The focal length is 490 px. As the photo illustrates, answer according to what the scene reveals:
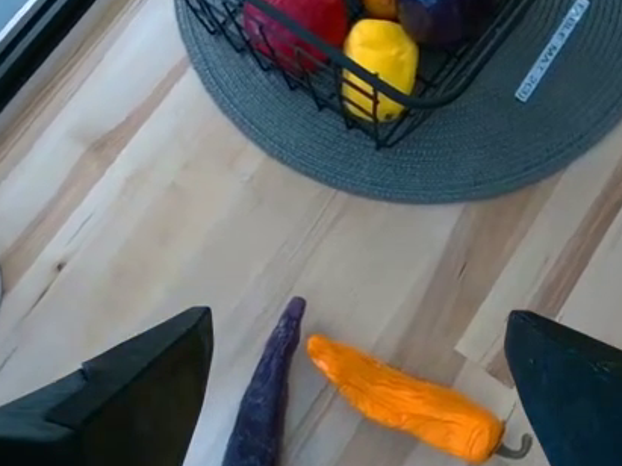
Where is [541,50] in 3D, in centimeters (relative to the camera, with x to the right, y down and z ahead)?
(16.5, -13.0, 34.8)

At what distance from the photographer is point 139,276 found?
1.087 ft

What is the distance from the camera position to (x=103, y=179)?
348 millimetres

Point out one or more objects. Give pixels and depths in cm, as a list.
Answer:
- orange pepper (406, 403): 28.0 cm
- purple chilli (262, 425): 28.3 cm

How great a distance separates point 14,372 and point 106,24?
0.26 metres

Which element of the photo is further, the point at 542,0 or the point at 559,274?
the point at 542,0

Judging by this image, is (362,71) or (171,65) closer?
(362,71)

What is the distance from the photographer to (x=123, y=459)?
67mm

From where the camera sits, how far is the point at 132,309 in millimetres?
327

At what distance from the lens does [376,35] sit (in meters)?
0.31

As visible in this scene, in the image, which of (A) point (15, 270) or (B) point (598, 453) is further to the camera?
(A) point (15, 270)

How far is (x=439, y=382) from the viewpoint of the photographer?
304 mm

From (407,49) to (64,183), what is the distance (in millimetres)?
251

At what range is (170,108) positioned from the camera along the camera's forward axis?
357 mm

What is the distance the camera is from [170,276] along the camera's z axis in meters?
0.33

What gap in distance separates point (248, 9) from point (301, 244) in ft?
0.50

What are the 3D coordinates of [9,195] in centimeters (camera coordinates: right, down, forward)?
(-21.2, -2.6, 35.0)

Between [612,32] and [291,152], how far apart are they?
0.25 metres
